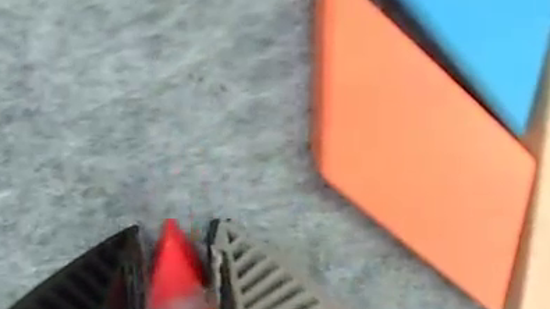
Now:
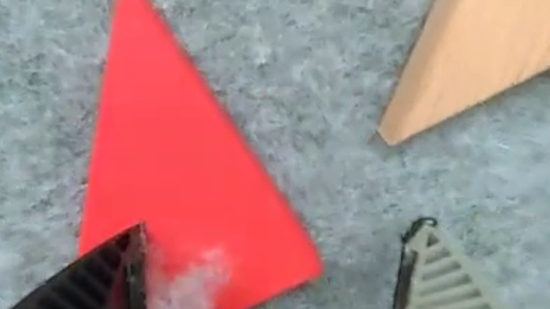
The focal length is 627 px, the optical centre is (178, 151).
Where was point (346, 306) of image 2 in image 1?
out of view
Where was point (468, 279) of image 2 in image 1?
on the gripper
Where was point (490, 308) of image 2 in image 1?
on the gripper
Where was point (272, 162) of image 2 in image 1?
out of view
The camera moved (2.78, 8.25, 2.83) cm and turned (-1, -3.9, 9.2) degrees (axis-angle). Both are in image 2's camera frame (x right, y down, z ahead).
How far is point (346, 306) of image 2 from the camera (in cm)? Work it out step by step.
Same point in image 1: out of view, so can't triangulate
Depth ≈ 13.9 cm
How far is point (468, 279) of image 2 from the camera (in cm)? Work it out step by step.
Same point in image 1: it moves with the camera, so can't triangulate
Depth ≈ 10.3 cm
